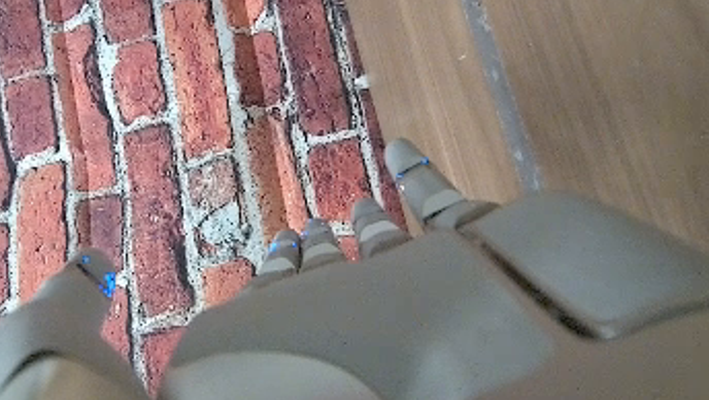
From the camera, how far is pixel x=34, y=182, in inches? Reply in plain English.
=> It's about 18.4 inches away.
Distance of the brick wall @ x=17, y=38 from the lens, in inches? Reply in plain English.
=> Maybe 18.2 inches.
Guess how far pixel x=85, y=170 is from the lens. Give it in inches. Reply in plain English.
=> The depth is 18.7 inches.
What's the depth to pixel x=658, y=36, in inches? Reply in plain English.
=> It's roughly 5.9 inches from the lens.
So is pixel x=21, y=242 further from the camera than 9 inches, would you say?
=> Yes
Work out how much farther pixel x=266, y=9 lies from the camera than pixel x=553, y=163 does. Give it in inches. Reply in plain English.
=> My estimate is 11.5 inches.
